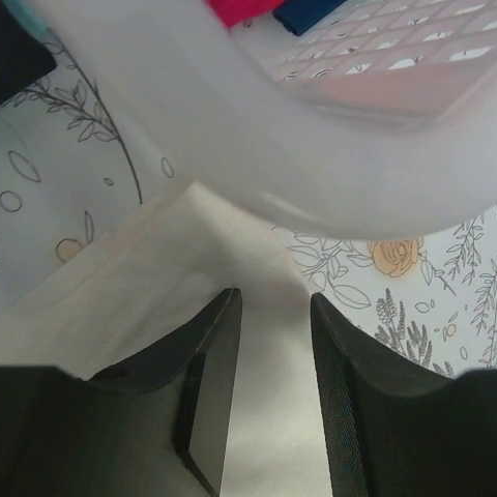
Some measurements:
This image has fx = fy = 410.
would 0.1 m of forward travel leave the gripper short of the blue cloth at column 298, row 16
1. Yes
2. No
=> 2. No
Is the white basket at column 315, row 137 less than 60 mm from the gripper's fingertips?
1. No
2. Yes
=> 1. No
